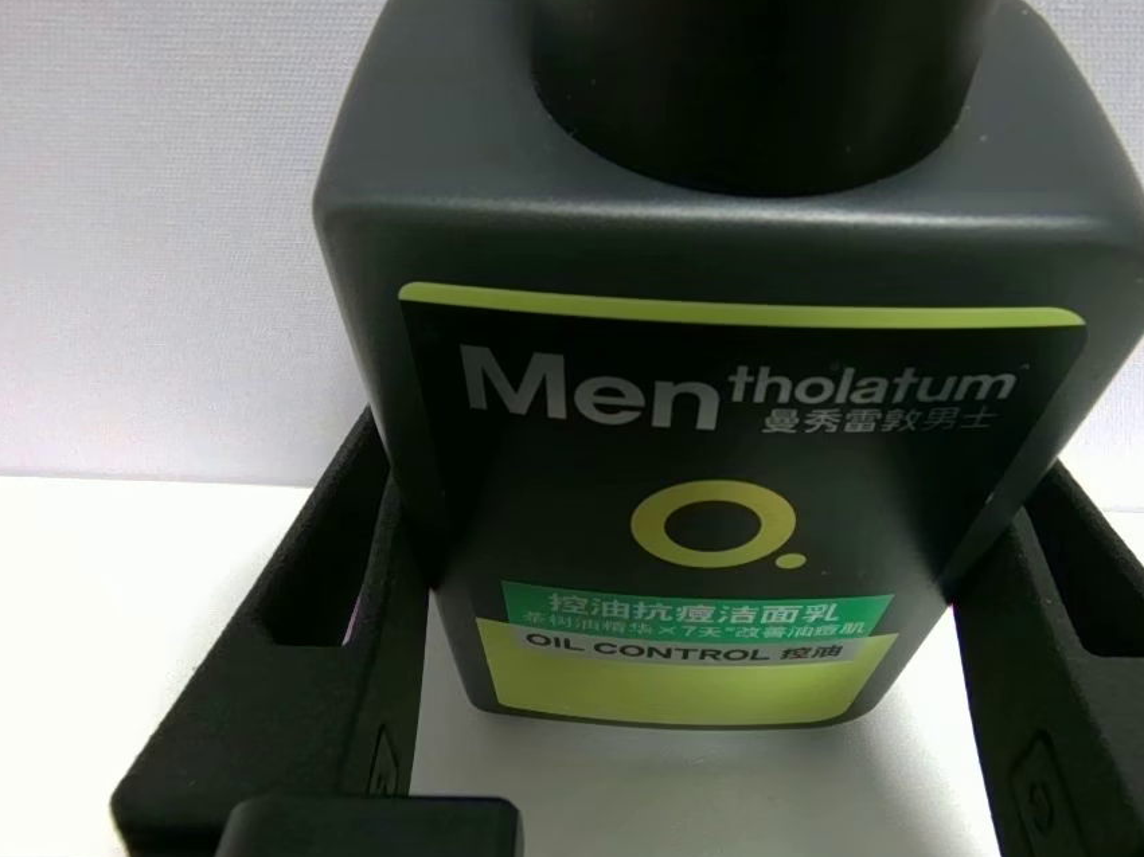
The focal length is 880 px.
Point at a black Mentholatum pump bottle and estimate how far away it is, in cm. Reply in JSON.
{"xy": [741, 239], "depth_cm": 6.2}
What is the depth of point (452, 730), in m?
0.140
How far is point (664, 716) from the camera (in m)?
0.127
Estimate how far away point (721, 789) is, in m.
0.136
